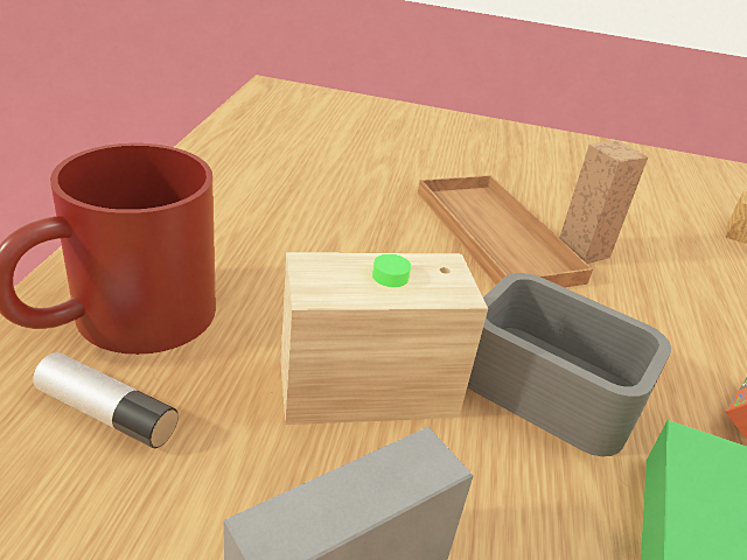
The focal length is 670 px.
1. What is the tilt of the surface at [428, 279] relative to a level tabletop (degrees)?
0
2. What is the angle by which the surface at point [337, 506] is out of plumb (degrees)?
90
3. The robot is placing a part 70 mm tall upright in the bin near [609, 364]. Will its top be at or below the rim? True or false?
false
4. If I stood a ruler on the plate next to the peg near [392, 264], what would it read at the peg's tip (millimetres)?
7
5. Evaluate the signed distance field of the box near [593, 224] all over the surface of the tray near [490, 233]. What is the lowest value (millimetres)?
7
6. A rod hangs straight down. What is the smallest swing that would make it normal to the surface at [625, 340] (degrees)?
90
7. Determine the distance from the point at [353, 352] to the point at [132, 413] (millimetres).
95
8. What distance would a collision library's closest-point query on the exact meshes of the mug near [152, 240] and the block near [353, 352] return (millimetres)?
46
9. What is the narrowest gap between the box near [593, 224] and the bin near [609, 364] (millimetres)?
97
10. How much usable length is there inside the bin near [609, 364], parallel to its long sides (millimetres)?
77
